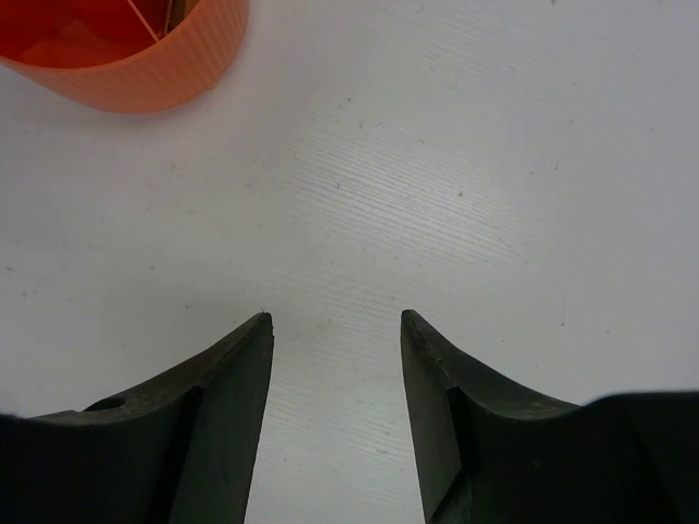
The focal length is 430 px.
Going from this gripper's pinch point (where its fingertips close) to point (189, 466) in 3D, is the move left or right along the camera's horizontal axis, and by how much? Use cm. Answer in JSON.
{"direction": "left", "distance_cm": 2.2}

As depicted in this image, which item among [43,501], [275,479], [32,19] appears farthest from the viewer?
[275,479]

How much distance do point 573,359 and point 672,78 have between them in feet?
0.736

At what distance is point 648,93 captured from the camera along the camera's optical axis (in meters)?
0.319

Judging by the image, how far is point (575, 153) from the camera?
0.315 meters

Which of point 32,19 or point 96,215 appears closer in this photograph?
point 32,19

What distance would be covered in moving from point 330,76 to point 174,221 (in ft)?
0.471

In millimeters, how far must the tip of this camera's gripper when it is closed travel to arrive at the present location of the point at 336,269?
153

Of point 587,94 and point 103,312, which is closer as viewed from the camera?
point 103,312

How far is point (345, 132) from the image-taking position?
0.296 meters

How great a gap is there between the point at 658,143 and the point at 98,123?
39.9cm

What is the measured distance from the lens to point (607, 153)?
12.52 inches

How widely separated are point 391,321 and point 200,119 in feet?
0.621

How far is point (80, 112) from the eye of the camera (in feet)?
0.910

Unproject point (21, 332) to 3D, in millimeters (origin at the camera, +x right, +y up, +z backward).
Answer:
(-218, -44, -281)

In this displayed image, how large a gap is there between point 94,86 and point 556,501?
0.244 m

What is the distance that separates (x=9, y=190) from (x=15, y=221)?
0.020 meters

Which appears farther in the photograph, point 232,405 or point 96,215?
point 96,215

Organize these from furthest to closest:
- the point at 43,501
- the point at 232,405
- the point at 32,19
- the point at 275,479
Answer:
the point at 275,479 > the point at 32,19 > the point at 232,405 > the point at 43,501

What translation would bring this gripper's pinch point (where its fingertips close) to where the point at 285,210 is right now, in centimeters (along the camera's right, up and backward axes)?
(-4.0, 5.7, -14.6)

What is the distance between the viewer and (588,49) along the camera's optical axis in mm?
312

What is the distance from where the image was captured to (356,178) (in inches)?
11.77

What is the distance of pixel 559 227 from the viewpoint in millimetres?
317

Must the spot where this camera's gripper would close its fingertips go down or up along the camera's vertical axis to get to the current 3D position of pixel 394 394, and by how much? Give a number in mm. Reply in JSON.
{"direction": "down", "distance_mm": 74}

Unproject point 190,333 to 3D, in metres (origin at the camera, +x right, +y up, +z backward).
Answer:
(-0.110, -0.047, -0.293)

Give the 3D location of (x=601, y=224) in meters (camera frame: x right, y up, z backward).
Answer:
(0.187, 0.031, -0.321)

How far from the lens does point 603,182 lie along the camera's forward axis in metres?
0.319
